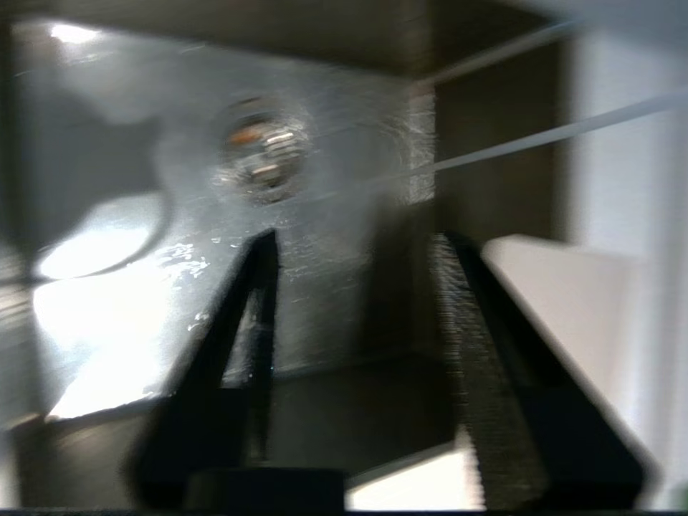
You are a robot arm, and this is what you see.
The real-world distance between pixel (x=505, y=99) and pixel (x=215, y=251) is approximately 37 cm.
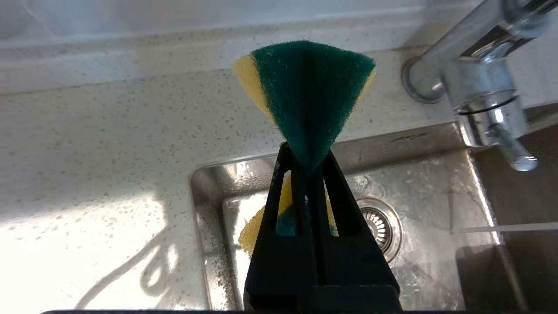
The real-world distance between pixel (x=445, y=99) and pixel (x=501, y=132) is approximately 9 cm.
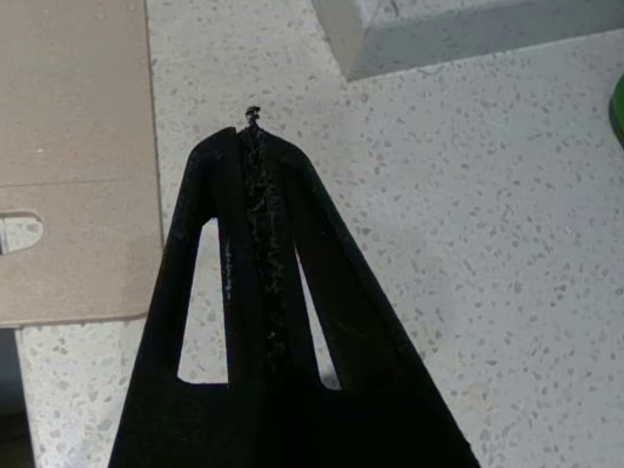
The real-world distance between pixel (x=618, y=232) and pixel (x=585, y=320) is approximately 5 cm.
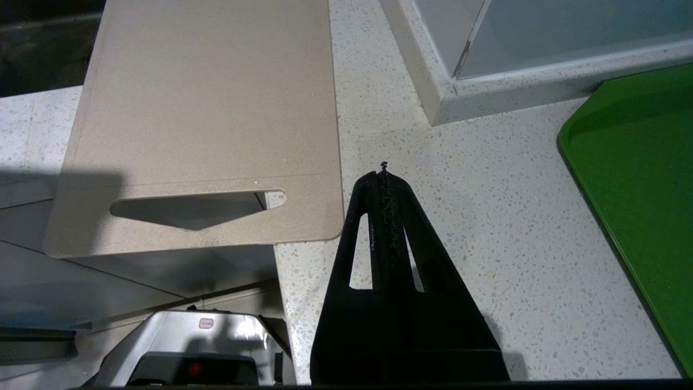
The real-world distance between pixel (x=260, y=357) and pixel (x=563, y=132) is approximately 72 cm.
